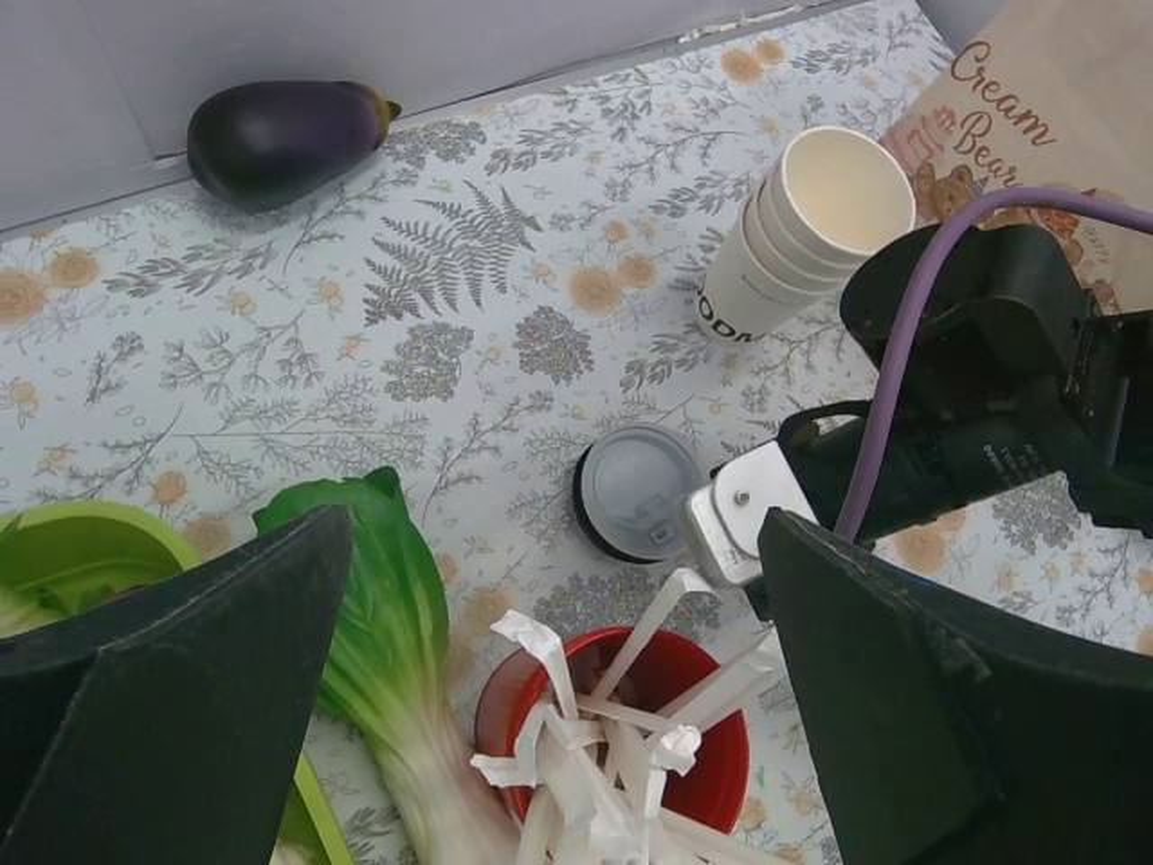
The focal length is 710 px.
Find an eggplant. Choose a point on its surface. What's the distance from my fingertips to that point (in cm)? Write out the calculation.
Where the fingertips would meet: pixel (555, 524), depth ≈ 14.9 cm
Eggplant: pixel (290, 136), depth ≈ 45.2 cm
Forward = object depth - fingertip depth = 45.2 - 14.9 = 30.3 cm
Right of the fingertips ≈ -17.4 cm
Down from the fingertips ≈ -21.3 cm
Straight-line distance = sqrt(forward^2 + right^2 + down^2) = sqrt(30.3^2 + (-17.4)^2 + (-21.3)^2) = 40.9 cm
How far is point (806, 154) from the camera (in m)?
0.419
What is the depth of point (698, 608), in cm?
48.1
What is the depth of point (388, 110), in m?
0.510
